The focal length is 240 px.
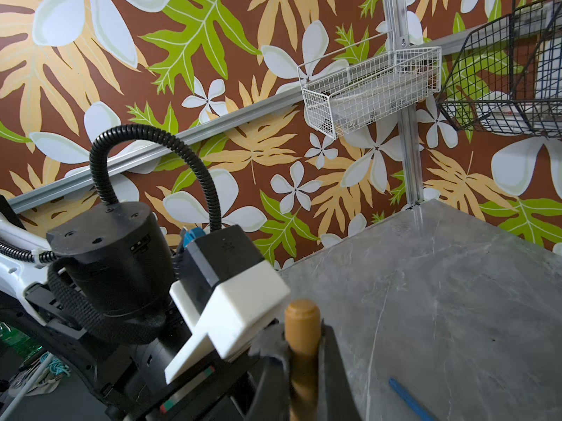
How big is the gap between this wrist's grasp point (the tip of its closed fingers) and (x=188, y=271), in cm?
5.8

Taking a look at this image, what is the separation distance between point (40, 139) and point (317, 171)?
0.619 m

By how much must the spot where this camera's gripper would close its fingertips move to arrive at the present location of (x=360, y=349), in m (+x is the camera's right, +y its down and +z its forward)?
(0.140, 0.186, 0.328)

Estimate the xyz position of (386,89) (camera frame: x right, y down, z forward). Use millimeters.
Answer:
(217, -231, 468)

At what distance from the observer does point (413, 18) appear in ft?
1.760

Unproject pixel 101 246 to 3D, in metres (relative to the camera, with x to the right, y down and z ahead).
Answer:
(-0.103, 0.020, 0.144)

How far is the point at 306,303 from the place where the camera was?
0.261 ft

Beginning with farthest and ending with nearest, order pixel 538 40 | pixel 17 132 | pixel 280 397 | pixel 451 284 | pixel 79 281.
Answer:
pixel 17 132, pixel 451 284, pixel 538 40, pixel 79 281, pixel 280 397

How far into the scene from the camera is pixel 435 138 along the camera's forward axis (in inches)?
24.04

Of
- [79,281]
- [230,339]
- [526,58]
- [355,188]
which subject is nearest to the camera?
[230,339]

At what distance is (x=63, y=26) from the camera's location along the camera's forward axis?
1.532 feet

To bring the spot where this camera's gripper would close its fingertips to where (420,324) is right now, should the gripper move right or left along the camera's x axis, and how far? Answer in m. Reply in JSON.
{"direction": "right", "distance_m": 0.250}

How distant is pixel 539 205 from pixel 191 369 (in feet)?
2.058

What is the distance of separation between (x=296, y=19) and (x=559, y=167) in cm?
58.0

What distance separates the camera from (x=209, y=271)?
105 millimetres

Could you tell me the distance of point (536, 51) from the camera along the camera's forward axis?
316 mm

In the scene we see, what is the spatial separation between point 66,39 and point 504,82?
0.813 m

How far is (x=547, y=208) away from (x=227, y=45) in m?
0.715

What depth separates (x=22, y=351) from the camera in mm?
756

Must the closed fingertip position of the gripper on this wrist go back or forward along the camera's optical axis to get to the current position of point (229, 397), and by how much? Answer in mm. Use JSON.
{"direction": "forward", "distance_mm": 41}

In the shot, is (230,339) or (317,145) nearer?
(230,339)

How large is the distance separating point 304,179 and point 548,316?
541mm

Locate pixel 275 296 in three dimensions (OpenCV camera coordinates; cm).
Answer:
(-0.2, 3.7, 10.8)

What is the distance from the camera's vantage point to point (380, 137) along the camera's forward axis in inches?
26.92

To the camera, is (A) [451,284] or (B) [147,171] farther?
(B) [147,171]

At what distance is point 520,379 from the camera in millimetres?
303

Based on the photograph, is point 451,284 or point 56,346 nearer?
point 56,346
